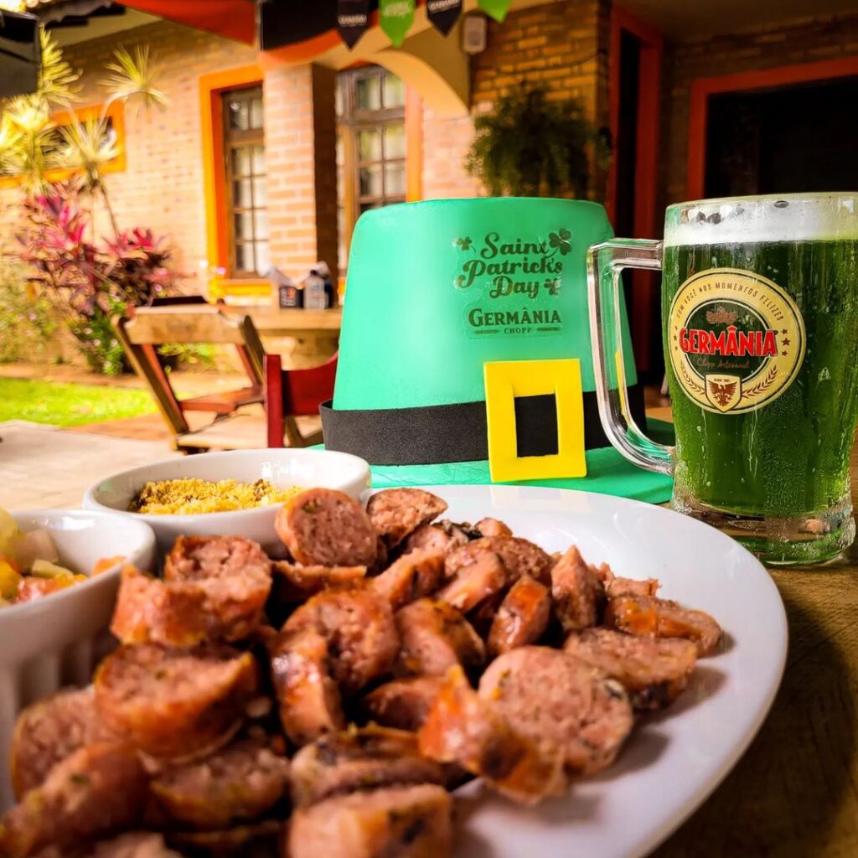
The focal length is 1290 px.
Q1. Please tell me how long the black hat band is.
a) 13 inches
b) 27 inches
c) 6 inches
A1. c) 6 inches

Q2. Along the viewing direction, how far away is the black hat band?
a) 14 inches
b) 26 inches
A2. b) 26 inches

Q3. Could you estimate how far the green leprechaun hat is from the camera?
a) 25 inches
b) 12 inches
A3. a) 25 inches

